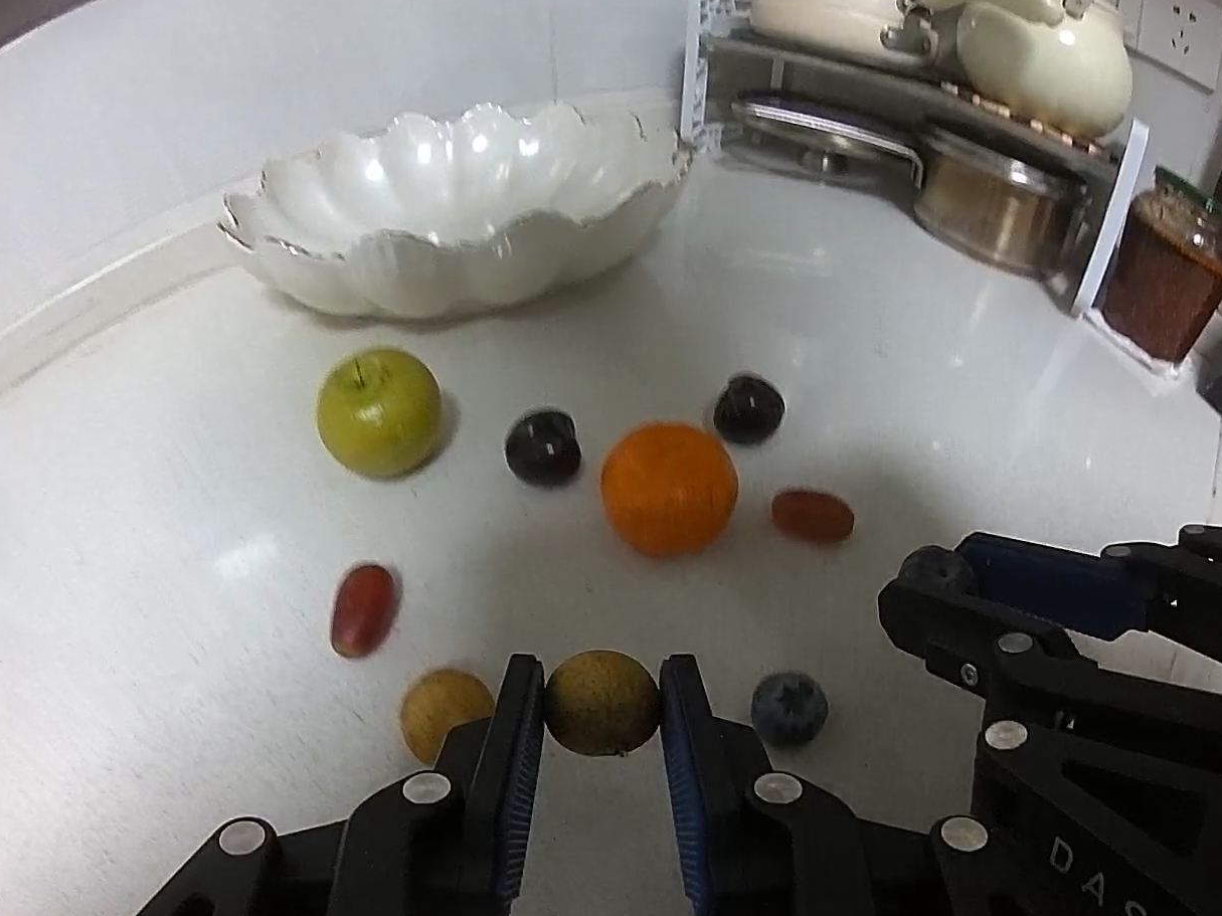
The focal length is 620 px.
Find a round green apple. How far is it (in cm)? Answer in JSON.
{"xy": [379, 413], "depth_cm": 20.4}
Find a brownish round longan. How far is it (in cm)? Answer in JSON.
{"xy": [603, 703], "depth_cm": 11.1}
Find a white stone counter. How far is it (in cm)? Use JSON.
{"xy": [106, 637], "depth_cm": 17.8}
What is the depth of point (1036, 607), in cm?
12.4
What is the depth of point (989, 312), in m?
0.345
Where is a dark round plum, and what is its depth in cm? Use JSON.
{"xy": [543, 448], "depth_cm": 21.6}
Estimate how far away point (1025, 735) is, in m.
0.072
